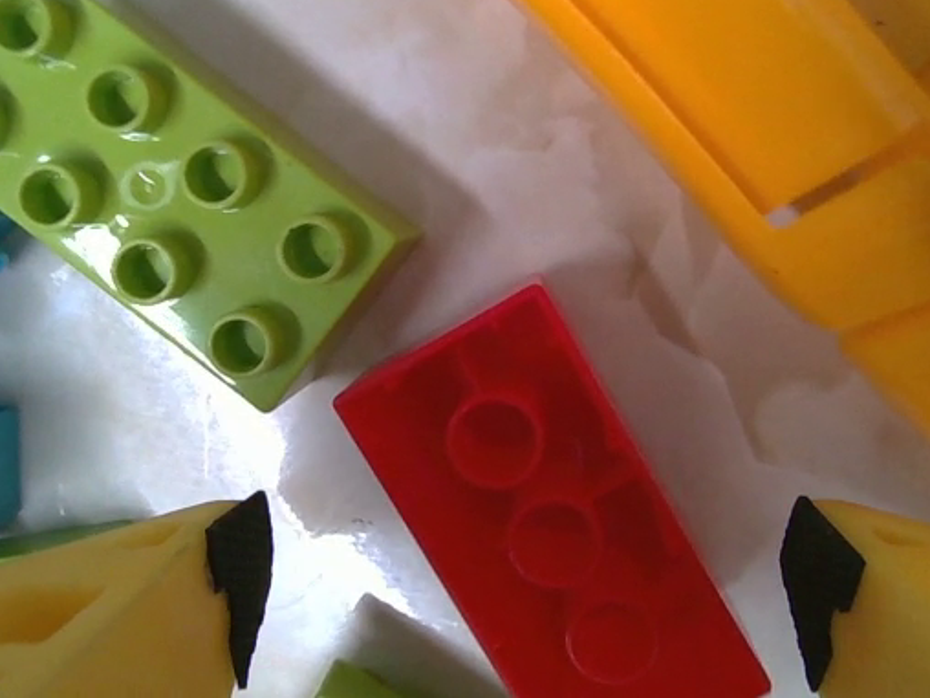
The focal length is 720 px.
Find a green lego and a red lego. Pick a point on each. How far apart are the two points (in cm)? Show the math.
Green lego: at (77, 116), depth ≈ 9.7 cm
Red lego: at (489, 431), depth ≈ 10.3 cm
Difference across the image ≈ 7.1 cm
Depth difference = 10.3 − 9.7 = 0.6 cm
Straight-line distance = √(difference across the image² + depth difference²) = √(7.1² + 0.6²) = 7.1 cm
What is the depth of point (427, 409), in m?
0.105
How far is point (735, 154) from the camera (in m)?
0.080
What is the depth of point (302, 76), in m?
0.115
